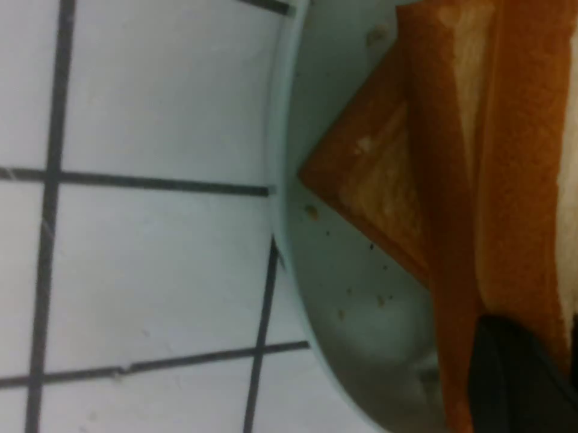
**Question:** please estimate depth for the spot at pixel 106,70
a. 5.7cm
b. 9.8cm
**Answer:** b.

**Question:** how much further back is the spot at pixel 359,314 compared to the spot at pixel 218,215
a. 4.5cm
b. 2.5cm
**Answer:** b.

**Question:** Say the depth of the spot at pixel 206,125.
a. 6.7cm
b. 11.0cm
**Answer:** b.

